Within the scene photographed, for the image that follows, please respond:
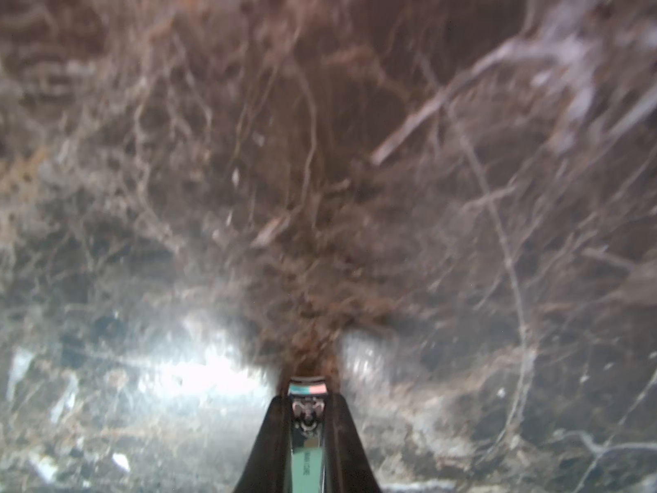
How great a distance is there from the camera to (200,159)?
73mm

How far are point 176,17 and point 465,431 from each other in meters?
0.151

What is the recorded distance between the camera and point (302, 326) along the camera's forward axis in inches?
3.53

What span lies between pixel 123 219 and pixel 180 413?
6.7 cm

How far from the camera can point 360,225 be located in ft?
0.271

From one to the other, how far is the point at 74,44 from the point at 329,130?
0.217 ft

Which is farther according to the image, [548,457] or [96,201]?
[548,457]

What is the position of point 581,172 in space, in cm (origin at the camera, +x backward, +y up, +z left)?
(-8.4, 1.9, -7.0)

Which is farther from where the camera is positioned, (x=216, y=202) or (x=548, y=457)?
(x=548, y=457)

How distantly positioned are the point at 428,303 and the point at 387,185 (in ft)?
0.124

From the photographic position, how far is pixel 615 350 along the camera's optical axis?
0.102 m

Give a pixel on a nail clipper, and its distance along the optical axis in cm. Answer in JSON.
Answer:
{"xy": [306, 426], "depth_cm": 9.1}

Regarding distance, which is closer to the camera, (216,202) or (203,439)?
(216,202)

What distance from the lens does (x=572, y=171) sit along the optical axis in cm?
8.4

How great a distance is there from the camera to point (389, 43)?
2.80 inches

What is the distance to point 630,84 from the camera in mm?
79

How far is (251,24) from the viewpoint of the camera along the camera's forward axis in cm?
6.7

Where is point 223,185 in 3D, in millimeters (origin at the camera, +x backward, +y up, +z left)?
(-76, 16, 30)
